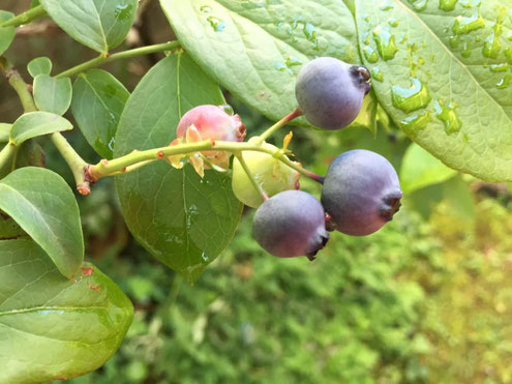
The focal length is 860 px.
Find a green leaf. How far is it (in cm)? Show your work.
Location: (166, 188)
Endpoints: (159, 62), (188, 279)
Span in pixels = √((188 - 159)² + (279 - 62)²) = 219 px
Actual span ≈ 3.8 cm
Distance = focal length × actual span / span in pixels = 860 × 3.8 / 219 = 14.9 cm
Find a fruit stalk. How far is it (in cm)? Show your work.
Location: (184, 150)
Endpoints: (87, 169), (321, 177)
Span in pixels = √((321 - 87)² + (177 - 169)²) = 234 px
Actual span ≈ 3.5 cm
Distance = focal length × actual span / span in pixels = 860 × 3.5 / 234 = 12.9 cm
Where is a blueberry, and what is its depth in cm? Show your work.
Location: (360, 193)
Endpoints: (354, 235), (367, 151)
Span in pixels = √((367 - 354)² + (235 - 151)²) = 85 px
Actual span ≈ 1.2 cm
Distance = focal length × actual span / span in pixels = 860 × 1.2 / 85 = 12.1 cm
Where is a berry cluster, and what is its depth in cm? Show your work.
Location: (279, 181)
Endpoints: (184, 117), (399, 206)
Span in pixels = √((399 - 184)² + (206 - 117)²) = 233 px
Actual span ≈ 3.4 cm
Distance = focal length × actual span / span in pixels = 860 × 3.4 / 233 = 12.5 cm
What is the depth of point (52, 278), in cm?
13.6
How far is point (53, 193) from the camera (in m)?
0.132
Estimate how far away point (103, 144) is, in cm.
15.7
